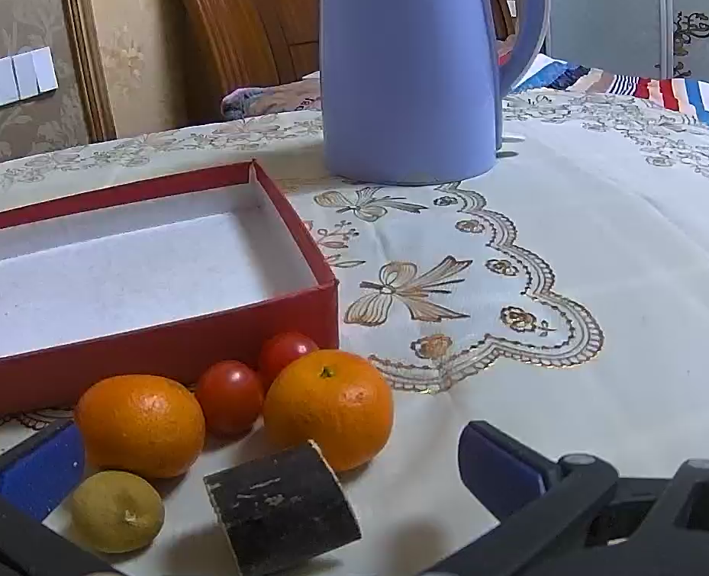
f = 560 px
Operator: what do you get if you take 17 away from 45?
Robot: you get 28.
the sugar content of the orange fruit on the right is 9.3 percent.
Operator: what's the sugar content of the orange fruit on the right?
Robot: it's 9.3 percent.
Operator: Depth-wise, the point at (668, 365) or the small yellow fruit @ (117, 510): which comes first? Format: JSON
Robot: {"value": "small yellow fruit @ (117, 510)"}
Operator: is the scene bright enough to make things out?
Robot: yes, it's well lit
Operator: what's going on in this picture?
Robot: a gripper is reaching over a table with a patterned cloth, where some fruit and a dark cylindrical piece sit beside an open box, with a jug behind them.
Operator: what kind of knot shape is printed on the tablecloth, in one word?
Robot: bow
